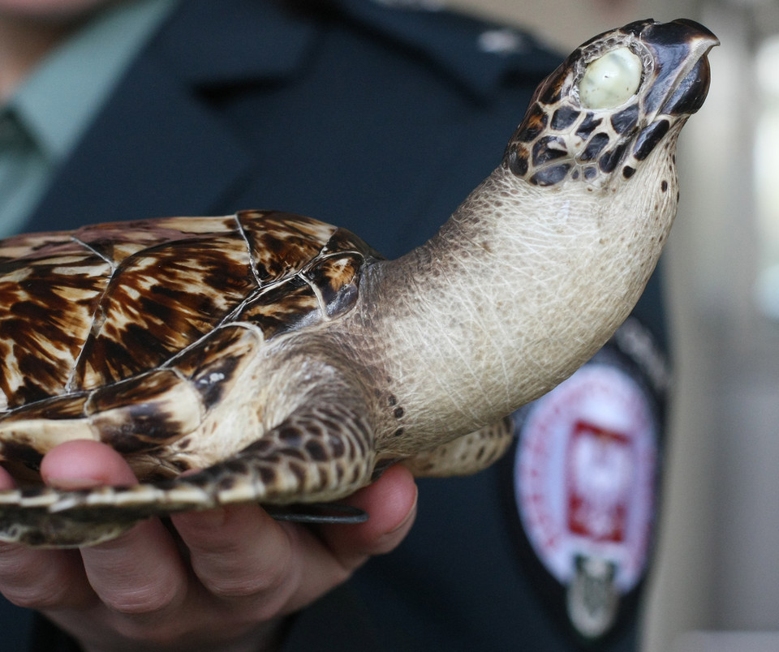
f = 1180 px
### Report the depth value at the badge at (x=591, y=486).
35.3 cm

